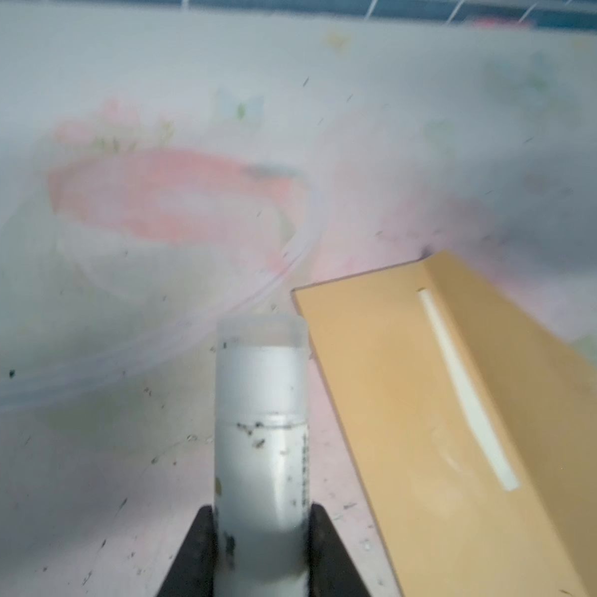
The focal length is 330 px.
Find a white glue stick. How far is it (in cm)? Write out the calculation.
Pixel: (262, 409)
Edges: (214, 454), (308, 455)
Size in the image = √((308 - 214)² + (455 - 454)²) = 94 px
Actual size ≈ 2.3 cm
Depth = focal length × actual size / size in the image = 330 × 2.3 / 94 = 8.1 cm
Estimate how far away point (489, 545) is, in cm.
19.6
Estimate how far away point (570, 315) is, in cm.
27.4
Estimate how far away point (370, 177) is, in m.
0.28
